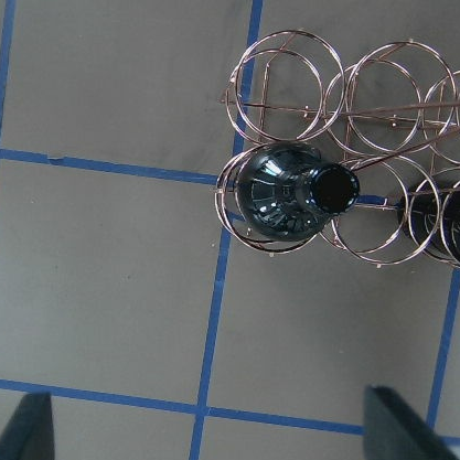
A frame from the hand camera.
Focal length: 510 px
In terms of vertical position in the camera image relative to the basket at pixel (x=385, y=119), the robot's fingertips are further down.
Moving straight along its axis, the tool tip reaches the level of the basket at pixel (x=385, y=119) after 0.355 meters.
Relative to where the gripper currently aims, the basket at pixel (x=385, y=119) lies 0.203 meters right and 0.117 meters up.
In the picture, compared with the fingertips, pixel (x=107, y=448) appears lower.
